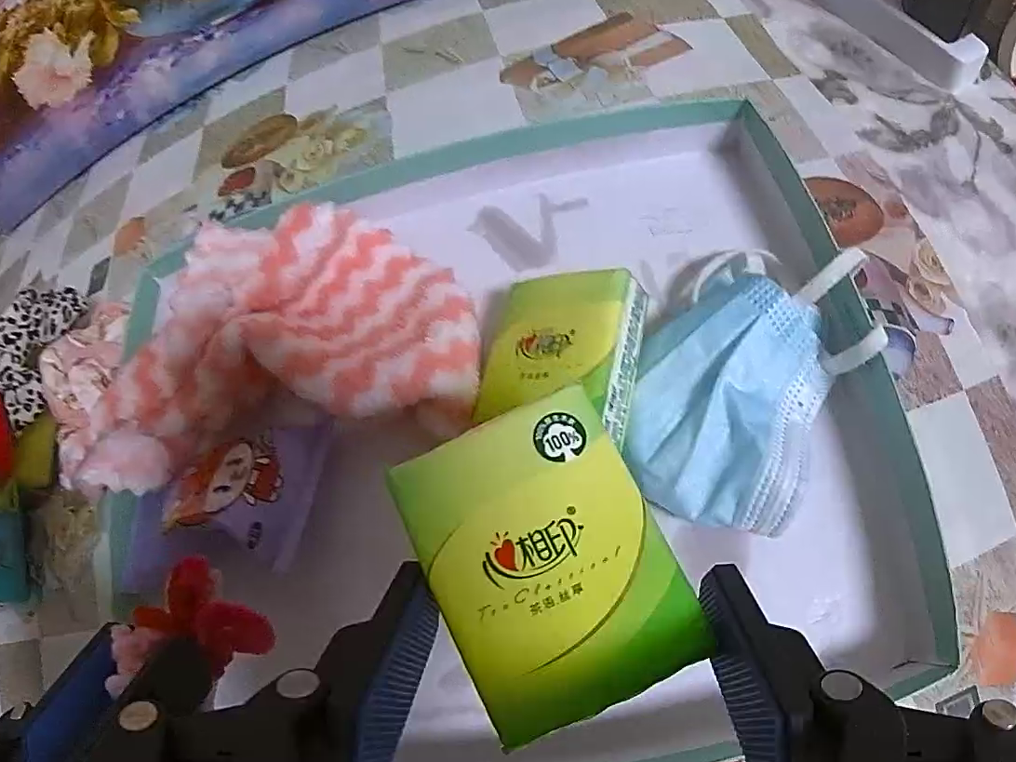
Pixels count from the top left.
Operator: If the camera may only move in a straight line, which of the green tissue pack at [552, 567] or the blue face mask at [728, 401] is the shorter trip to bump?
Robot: the green tissue pack
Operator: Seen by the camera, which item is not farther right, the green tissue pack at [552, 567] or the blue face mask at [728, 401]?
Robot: the green tissue pack
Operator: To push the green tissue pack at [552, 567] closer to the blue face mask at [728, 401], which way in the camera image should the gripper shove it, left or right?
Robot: right
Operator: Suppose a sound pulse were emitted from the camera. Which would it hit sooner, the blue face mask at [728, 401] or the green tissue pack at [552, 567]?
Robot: the green tissue pack
